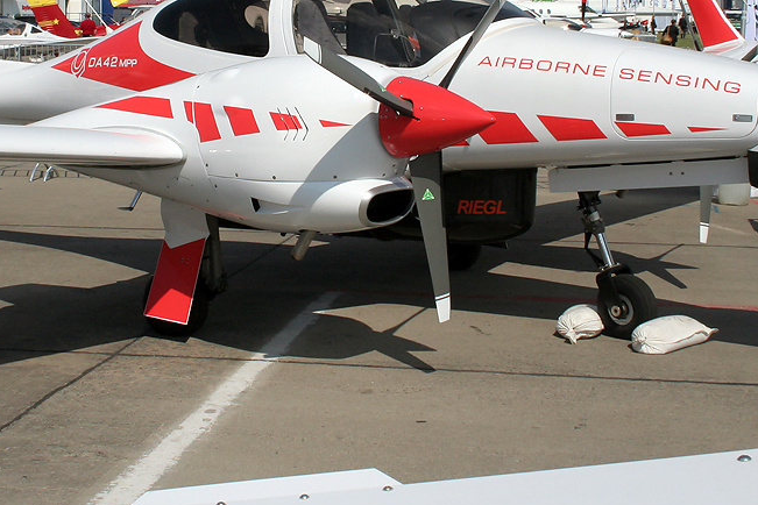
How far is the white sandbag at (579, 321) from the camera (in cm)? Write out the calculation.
Opposite edges: (555, 326), (604, 326)
Physical span ≈ 29.9 cm
Span in pixels = 604 - 555 = 49 px
Focal length ≈ 930 px
Depth = focal length * physical span / span in pixels = 930 * 29.9 / 49 = 567.5 cm
